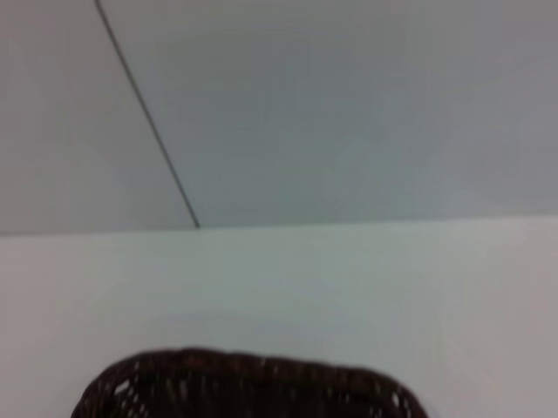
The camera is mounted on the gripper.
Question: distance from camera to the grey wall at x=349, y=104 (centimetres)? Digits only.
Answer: 42.1

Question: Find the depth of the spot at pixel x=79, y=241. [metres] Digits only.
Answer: 0.578

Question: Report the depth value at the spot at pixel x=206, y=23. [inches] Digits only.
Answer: 15.1

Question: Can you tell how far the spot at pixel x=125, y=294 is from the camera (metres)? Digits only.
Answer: 0.508

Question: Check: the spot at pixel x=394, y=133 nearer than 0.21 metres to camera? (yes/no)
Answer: No.

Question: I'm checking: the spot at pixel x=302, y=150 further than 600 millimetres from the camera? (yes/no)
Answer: No.

